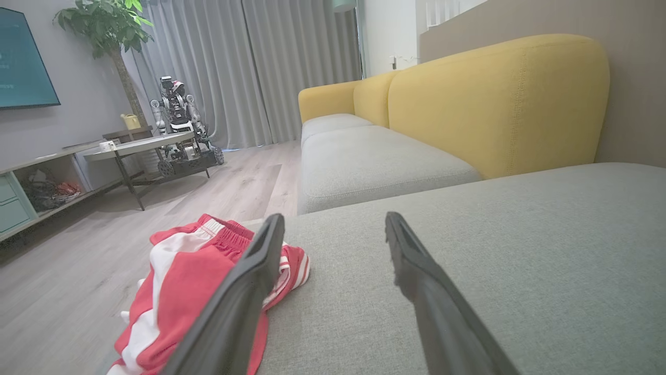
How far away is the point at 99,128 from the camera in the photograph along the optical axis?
8.258ft

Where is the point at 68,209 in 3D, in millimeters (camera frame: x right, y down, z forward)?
(-2371, 261, 2210)

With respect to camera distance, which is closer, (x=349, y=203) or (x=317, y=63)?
(x=349, y=203)

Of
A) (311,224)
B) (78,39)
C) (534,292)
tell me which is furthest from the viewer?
(78,39)

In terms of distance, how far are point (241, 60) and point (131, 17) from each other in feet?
4.137

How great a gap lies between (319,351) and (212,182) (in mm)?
2294

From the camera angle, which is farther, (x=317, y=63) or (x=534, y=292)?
(x=317, y=63)

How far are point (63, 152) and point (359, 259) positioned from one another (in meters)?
2.439

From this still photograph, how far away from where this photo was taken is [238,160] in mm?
3043

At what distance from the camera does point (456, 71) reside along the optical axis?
881mm

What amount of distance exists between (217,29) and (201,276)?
398.3 cm

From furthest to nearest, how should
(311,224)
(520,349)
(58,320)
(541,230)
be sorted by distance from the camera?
(58,320) → (311,224) → (541,230) → (520,349)

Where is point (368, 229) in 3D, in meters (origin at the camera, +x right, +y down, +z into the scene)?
(0.065, 0.083, 0.431)

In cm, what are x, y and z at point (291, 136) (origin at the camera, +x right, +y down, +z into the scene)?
(-58.3, -65.8, 384.9)

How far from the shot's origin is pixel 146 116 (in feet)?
9.867

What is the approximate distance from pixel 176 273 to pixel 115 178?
2642mm

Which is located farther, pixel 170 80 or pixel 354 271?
pixel 170 80

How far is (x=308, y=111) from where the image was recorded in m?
2.931

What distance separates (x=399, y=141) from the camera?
108.1cm

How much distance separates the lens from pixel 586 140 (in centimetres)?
66.9

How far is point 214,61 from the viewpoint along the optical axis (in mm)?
3453

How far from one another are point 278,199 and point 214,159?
5.101 ft

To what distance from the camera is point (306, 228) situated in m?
0.478
